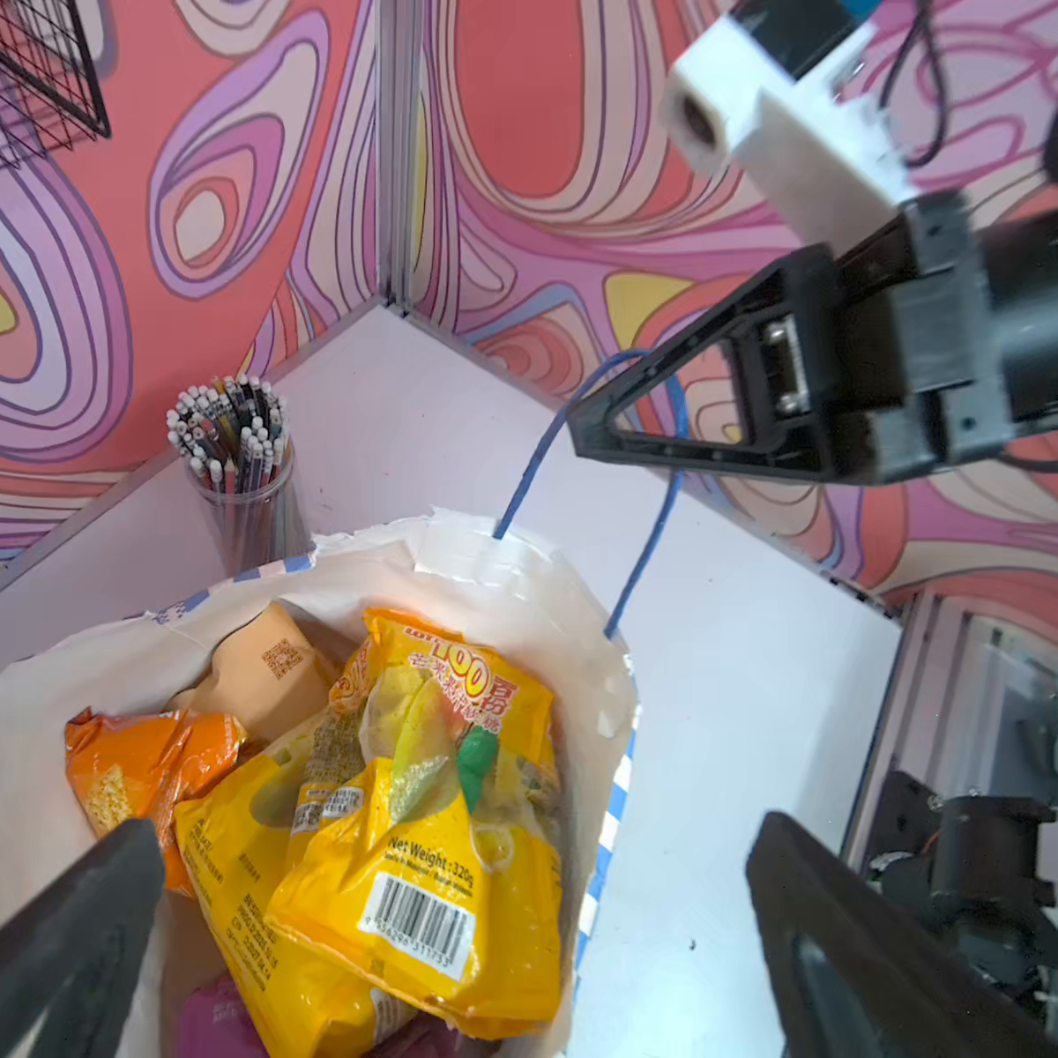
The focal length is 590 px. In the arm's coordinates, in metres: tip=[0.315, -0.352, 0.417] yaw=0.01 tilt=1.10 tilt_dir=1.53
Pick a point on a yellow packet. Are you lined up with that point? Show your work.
Yellow packet: pixel (423, 887)
Spot straight below the gripper: (395, 935)
Offset right in the image: about 0.011 m
Offset up in the image: about 0.015 m
Image right, in the arm's axes = (cos(yaw), sin(yaw)) = (cos(0.01), sin(0.01)) = (1.000, 0.010)
Image up, in the arm's axes = (-sin(yaw), cos(yaw)) = (-0.010, 1.000)
Move = offset right * image right + offset up * image up = 0.011 * (1.000, 0.010) + 0.015 * (-0.010, 1.000) = (0.011, 0.015) m
Target = tip + move = (0.315, -0.352) + (0.011, 0.015) = (0.326, -0.337) m
Distance to move = sqrt(0.011^2 + 0.015^2) = 0.019 m
Lined up (within 0.02 m)? 0.019 < 0.02, so yes
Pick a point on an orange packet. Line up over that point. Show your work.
Orange packet: pixel (141, 762)
Spot straight below the gripper: (395, 935)
Offset right in the image: about -0.139 m
Offset up in the image: about 0.077 m
Image right, in the arm's axes = (cos(yaw), sin(yaw)) = (cos(0.01), sin(0.01)) = (1.000, 0.010)
Image up, in the arm's axes = (-sin(yaw), cos(yaw)) = (-0.010, 1.000)
Move = offset right * image right + offset up * image up = -0.139 * (1.000, 0.010) + 0.077 * (-0.010, 1.000) = (-0.140, 0.076) m
Target = tip + move = (0.315, -0.352) + (-0.140, 0.076) = (0.175, -0.276) m
Distance to move = sqrt((-0.140)^2 + 0.076^2) = 0.159 m
Lined up already (within 0.02 m)? 0.159 >= 0.02, so no
